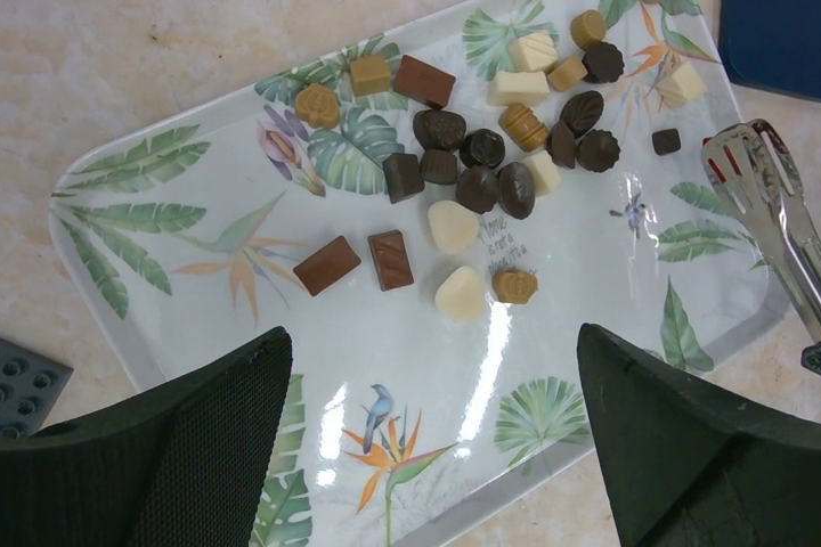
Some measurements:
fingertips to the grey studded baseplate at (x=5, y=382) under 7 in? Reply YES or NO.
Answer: NO
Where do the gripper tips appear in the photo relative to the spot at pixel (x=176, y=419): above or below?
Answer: above
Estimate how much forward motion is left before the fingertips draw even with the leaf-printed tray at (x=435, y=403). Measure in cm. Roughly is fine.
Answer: 6
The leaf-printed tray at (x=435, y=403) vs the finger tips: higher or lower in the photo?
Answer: lower
